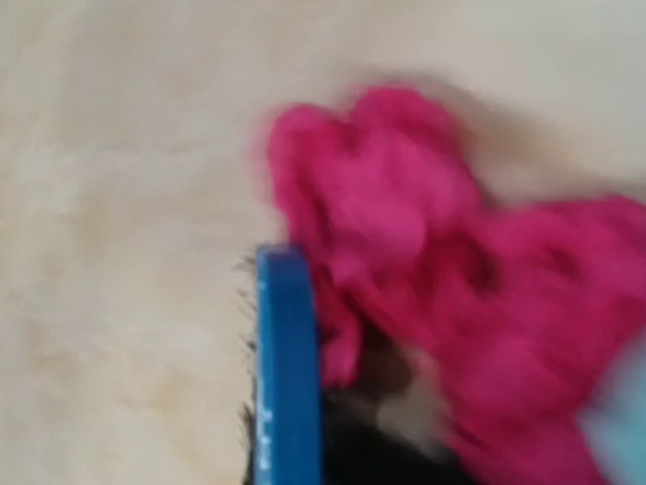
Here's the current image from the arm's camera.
Input: please estimate depth for point (334, 417)
Tell me briefly.
Output: About 152 mm.
Input: Where along the depth axis is point (503, 51), counting from the camera? Tell me briefly.
Output: Close to 155 mm.
Input: If you stretched a string from point (40, 234) straight to point (118, 27), how long would it be? Tell me briefly.
Output: They're about 81 mm apart.
Input: How far does the camera sit from point (526, 284)? Tell me briefly.
Output: Estimated at 129 mm.
Input: Along the viewing direction, how far away is point (40, 234)? Tell me briefly.
Output: I'd say 280 mm.
Input: Can you tell me which is farther away, point (493, 267) or point (118, 27)? Tell me briefly.
Output: Point (118, 27).
Input: Given 200 mm, is point (274, 382) nearer the camera than that?
Output: yes
